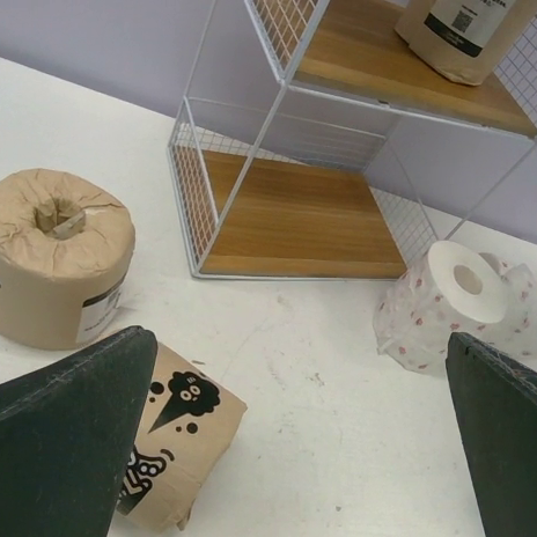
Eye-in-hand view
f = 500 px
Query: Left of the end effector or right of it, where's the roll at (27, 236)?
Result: Left.
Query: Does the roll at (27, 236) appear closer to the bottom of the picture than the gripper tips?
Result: No.
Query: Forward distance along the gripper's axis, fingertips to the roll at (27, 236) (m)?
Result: 0.157 meters.
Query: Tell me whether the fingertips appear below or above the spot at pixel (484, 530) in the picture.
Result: Above.
